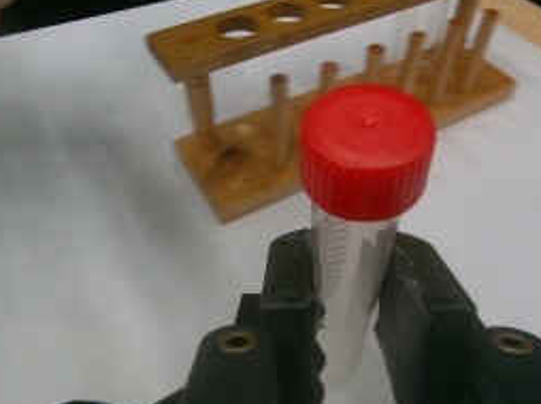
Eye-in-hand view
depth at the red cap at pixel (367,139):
5 cm
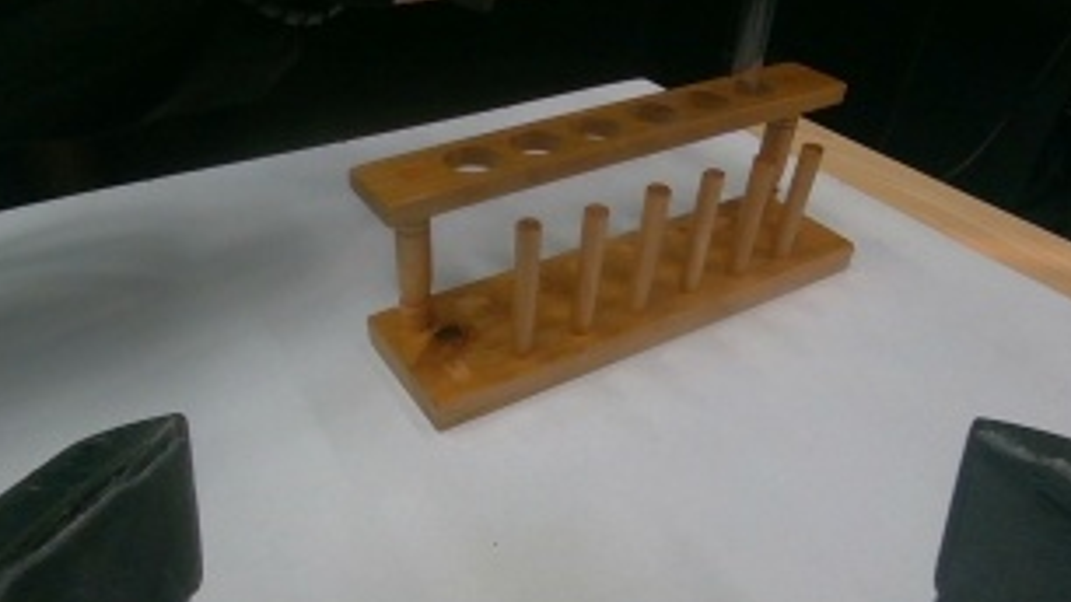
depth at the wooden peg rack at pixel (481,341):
32 cm
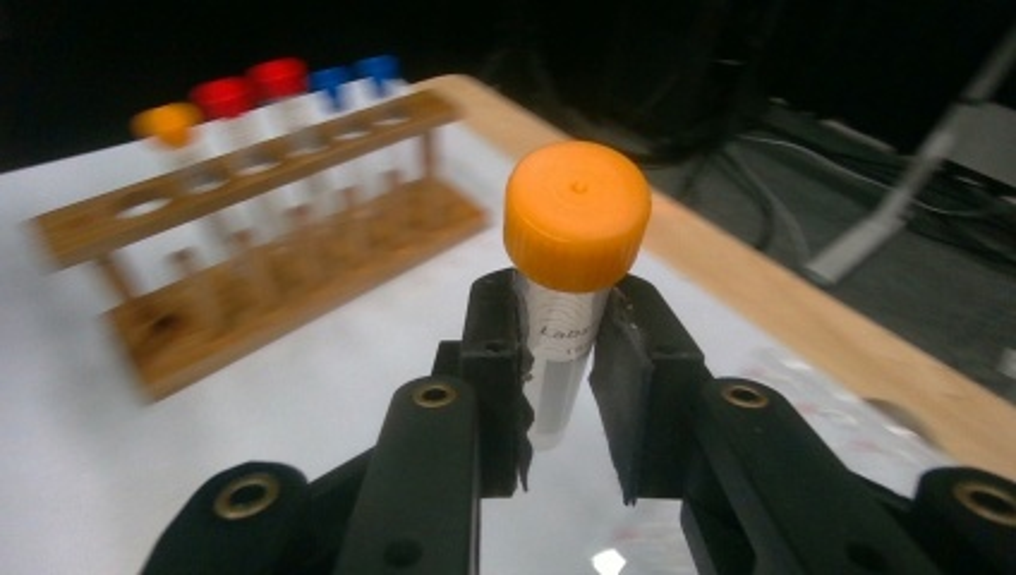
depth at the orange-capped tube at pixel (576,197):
6 cm
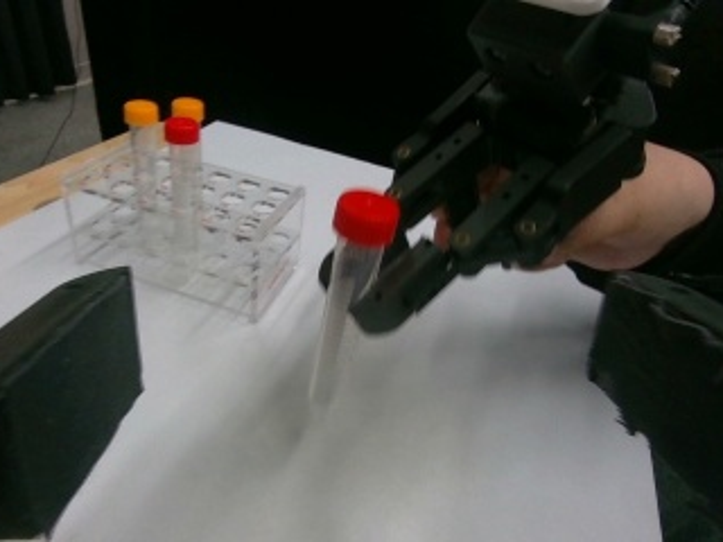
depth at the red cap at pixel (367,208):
16 cm
